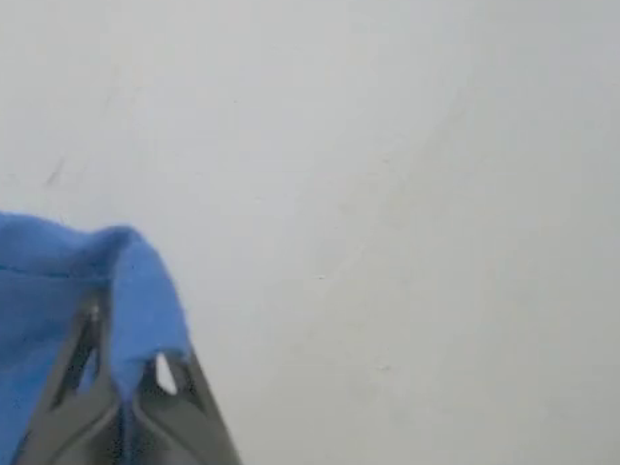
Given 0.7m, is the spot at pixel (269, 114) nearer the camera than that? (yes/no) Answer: Yes
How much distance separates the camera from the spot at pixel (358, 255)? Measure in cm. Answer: 50.0cm
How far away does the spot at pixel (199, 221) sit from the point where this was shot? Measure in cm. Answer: 48.8cm
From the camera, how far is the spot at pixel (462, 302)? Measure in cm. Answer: 51.7cm
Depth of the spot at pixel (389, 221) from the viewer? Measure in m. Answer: 0.489m
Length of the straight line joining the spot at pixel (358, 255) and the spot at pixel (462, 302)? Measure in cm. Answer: 8.1cm
